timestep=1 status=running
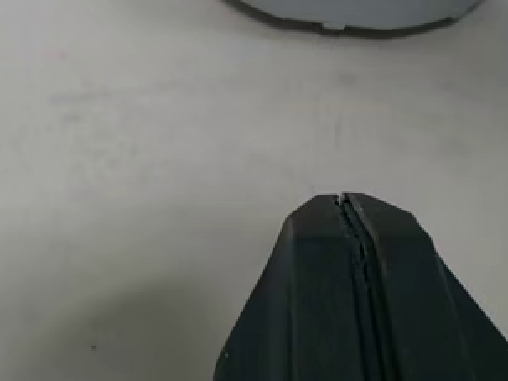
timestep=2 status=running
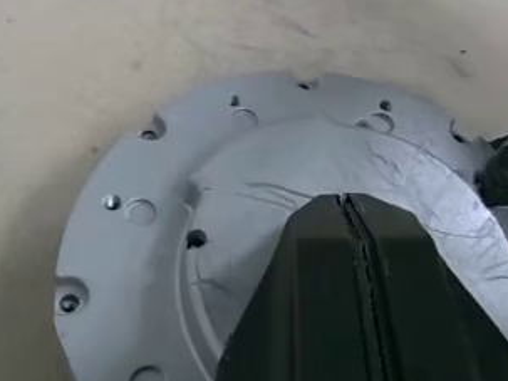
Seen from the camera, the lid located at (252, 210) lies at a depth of 0.11 m.
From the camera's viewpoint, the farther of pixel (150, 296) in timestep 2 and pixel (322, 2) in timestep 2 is pixel (322, 2) in timestep 2.
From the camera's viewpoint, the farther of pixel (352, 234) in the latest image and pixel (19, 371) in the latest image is pixel (19, 371) in the latest image.
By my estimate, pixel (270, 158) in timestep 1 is 0.15 m from the camera.
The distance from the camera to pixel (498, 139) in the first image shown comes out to 0.15 m.
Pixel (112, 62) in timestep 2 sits 0.16 m from the camera.
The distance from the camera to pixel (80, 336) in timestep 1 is 0.12 m.
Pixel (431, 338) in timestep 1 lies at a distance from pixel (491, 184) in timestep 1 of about 0.09 m.
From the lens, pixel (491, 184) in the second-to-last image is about 0.14 m away.
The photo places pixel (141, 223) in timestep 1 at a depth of 0.14 m.
